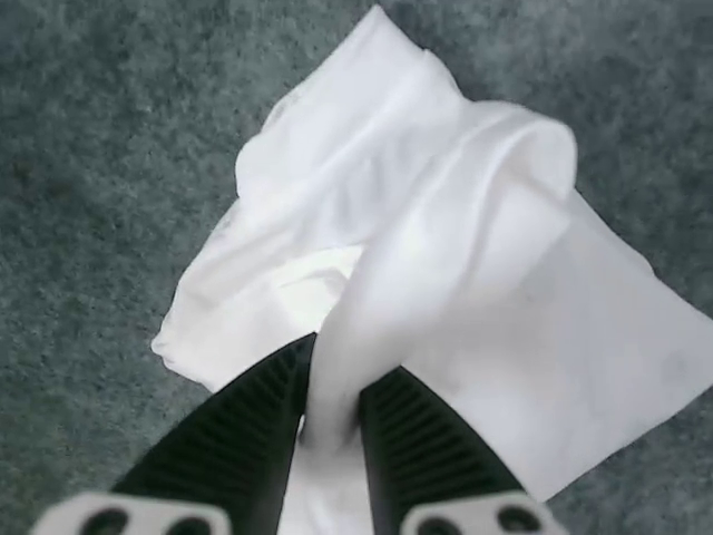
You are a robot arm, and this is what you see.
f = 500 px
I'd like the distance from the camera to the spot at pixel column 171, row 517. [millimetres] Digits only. 70
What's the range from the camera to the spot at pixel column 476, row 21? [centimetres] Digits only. 15.6
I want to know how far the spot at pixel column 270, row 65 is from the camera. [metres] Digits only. 0.159
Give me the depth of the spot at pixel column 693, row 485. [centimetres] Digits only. 22.4
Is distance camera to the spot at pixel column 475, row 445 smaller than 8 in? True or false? True
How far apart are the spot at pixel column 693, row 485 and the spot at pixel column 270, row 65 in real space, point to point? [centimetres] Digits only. 24.8
